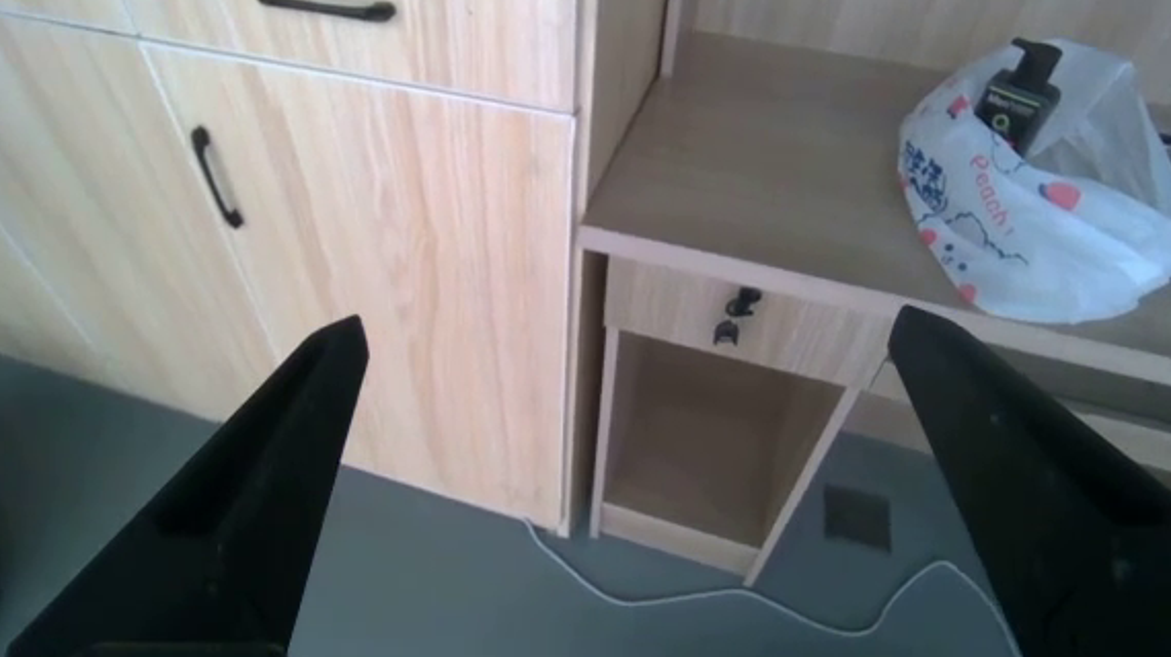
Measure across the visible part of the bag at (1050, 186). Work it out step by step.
Actual size ≈ 23.0 cm
Edges: (927, 244), (1157, 136)
Size in pixels = sqrt((1157 - 927)^2 + (244 - 136)^2) = 254 px
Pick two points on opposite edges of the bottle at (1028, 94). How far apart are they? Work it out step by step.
Actual size ≈ 5.7 cm
Edges: (995, 75), (1052, 108)
Size in pixels = sqrt((1052 - 995)^2 + (108 - 75)^2) = 66 px
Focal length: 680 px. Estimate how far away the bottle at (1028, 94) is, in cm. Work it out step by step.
Distance from the camera = focal length * actual size / size in pixels = 680 * 5.7 / 66 = 58.7 cm
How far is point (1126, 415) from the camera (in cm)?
61.2
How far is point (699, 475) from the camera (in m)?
1.067
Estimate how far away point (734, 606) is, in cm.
106.0
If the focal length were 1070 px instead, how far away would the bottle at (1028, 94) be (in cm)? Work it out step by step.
Distance from the camera = focal length * actual size / size in pixels = 1070 * 5.7 / 66 = 92.4 cm
